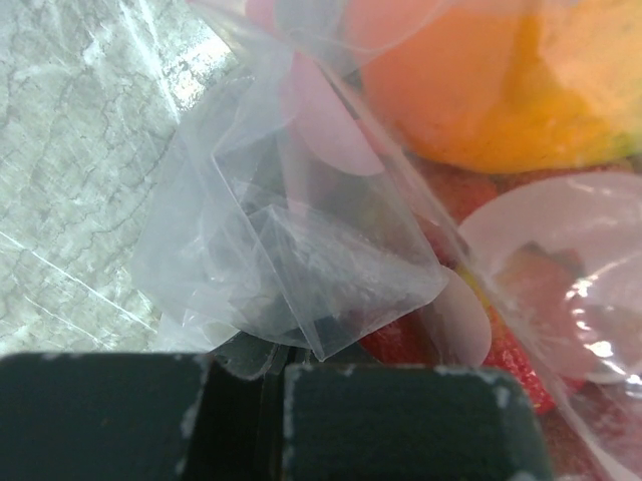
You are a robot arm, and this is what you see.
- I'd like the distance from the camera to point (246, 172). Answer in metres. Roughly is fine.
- 0.12m
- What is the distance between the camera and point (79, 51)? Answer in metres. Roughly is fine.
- 0.11m
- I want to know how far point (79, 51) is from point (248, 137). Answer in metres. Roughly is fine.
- 0.05m
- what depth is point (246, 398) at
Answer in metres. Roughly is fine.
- 0.04m
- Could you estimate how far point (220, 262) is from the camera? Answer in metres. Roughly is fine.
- 0.13m
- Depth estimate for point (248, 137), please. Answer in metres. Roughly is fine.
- 0.11m
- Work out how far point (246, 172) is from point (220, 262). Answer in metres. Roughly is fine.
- 0.03m
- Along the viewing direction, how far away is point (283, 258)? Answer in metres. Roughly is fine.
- 0.12m
